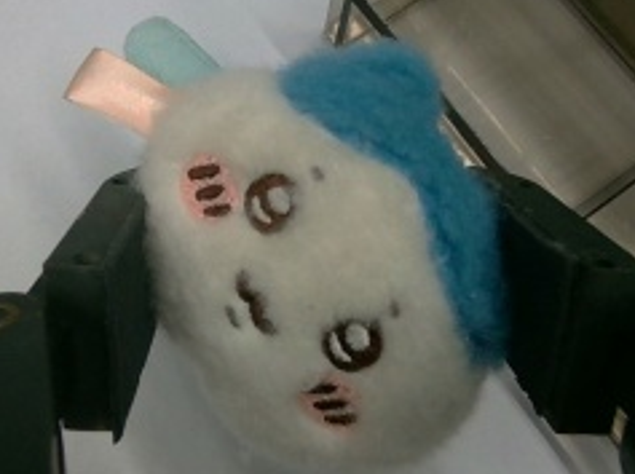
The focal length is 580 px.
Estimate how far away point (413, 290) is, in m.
0.064
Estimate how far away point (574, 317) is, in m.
0.065
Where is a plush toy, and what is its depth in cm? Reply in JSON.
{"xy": [322, 247], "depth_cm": 6.4}
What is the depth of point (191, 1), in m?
0.169
